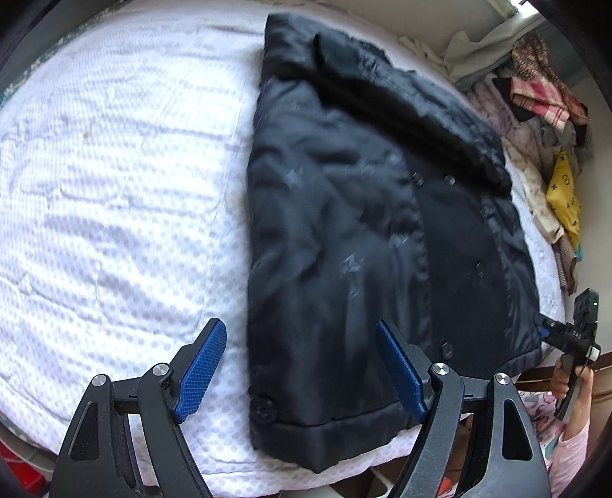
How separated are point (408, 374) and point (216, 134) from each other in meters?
0.20

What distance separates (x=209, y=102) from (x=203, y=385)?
0.696ft

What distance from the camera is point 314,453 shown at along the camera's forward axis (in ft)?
0.29

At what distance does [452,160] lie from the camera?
0.24m

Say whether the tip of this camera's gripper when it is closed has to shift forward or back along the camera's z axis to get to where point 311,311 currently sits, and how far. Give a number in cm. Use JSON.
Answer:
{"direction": "back", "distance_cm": 2.2}

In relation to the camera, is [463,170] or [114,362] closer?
[114,362]

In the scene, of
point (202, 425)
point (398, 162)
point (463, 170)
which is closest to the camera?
point (202, 425)

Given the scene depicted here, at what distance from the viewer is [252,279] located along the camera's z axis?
116 millimetres

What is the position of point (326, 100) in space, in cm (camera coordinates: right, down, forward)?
(2.7, -16.0, 19.7)

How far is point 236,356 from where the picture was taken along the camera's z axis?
0.371ft

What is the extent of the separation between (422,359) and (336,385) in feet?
0.16

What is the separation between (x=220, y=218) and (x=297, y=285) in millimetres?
70

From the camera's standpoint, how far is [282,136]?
14.4 centimetres

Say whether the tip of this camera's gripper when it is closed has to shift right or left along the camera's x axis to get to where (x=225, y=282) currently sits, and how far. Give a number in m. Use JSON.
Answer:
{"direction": "left", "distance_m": 0.042}

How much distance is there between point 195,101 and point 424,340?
0.877 ft

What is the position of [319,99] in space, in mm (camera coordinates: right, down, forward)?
(19, -155, 190)

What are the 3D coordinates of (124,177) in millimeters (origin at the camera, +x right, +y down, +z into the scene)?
(-120, -56, 122)

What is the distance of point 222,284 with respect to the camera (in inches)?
5.16

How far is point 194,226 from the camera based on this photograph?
0.13 m

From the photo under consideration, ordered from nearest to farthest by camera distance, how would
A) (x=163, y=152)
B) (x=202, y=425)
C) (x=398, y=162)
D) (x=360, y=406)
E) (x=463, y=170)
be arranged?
1. (x=202, y=425)
2. (x=360, y=406)
3. (x=163, y=152)
4. (x=398, y=162)
5. (x=463, y=170)

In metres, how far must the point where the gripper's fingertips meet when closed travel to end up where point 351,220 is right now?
0.07

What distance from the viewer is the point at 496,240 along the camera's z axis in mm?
221

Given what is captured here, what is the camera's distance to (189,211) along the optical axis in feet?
0.45

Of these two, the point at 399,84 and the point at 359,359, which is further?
the point at 399,84

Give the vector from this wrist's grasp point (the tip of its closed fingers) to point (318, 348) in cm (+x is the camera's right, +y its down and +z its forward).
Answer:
(0.9, 0.6, -2.6)

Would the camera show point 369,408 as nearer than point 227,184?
Yes

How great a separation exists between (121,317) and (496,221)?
1.338 feet
